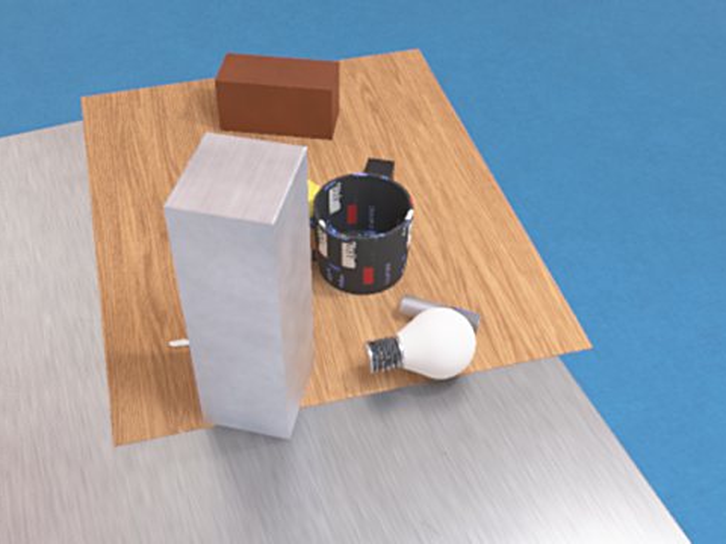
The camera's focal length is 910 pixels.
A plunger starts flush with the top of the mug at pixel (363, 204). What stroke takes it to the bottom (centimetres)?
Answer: 6.2
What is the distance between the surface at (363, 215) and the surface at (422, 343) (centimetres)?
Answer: 17.3
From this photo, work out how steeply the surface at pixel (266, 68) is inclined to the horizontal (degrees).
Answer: 0
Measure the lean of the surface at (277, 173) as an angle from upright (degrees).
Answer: 90
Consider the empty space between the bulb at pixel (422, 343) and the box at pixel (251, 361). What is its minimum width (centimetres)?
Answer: 3.8
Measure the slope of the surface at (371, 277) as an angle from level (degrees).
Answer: 86
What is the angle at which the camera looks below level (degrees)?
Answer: 45
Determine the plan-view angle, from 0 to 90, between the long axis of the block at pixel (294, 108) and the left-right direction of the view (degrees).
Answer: 7
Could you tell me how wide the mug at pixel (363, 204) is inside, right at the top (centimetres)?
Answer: 7.8
